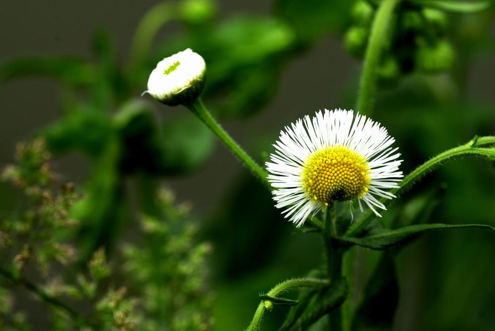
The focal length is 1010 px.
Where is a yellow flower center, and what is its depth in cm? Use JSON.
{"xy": [335, 175], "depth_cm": 14.3}
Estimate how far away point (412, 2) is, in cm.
17.7
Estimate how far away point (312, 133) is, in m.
0.144
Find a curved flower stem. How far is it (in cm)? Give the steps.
Position in the image: (227, 139)
Edges: (192, 103), (270, 189)
Size in pixels = sqrt((270 - 192)^2 + (189 - 103)^2) = 116 px
Actual size: about 1.8 cm
Depth = focal length * actual size / size in pixels = 1010 * 1.8 / 116 = 15.7 cm
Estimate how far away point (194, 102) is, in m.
0.157
